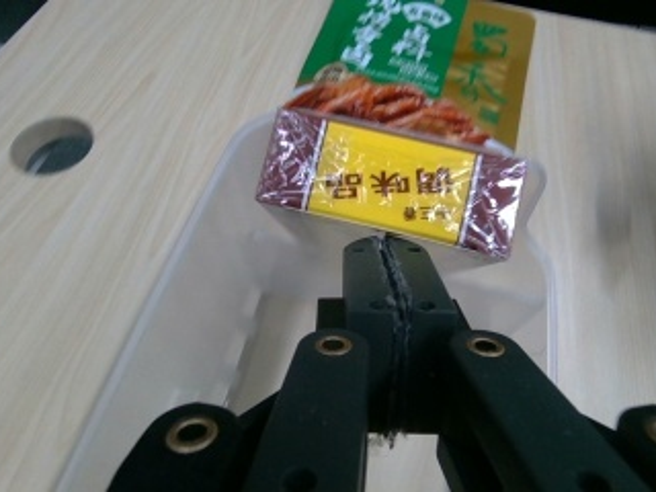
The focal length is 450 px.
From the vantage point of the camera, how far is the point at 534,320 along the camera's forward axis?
237 millimetres

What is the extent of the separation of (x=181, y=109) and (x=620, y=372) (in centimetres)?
31.1

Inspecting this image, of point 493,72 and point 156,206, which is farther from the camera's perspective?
point 493,72

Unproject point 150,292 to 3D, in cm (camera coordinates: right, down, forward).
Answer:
(-9.6, 2.5, 24.3)

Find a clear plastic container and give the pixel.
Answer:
(206, 206)

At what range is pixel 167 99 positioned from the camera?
31.4 cm

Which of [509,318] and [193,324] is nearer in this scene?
[193,324]

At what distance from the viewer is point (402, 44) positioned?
0.337 meters

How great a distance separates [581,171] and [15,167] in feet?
1.210

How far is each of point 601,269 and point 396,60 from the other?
20.0cm

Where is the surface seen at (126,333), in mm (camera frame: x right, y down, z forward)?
(-104, 45, 232)

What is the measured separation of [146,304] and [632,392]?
25.7 centimetres

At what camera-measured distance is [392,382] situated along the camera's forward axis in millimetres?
81

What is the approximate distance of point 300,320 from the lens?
234 mm

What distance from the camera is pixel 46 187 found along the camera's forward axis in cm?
27.7

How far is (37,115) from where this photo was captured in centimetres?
30.6

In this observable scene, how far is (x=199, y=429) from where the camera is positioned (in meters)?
0.059

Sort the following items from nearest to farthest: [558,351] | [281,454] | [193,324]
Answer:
[281,454]
[193,324]
[558,351]
